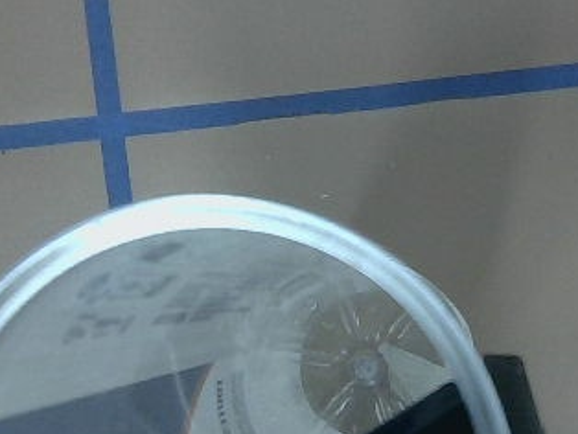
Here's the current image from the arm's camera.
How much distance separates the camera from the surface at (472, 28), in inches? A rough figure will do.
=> Close to 13 inches.
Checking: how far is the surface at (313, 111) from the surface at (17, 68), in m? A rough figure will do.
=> I get 0.12 metres.
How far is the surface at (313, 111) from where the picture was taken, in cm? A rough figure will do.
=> Its depth is about 34 centimetres.
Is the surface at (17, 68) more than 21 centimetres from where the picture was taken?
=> Yes
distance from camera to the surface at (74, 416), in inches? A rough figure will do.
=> The surface at (74, 416) sits about 7 inches away.
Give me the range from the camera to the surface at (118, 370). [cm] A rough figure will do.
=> The camera is 19 centimetres from the surface at (118, 370).
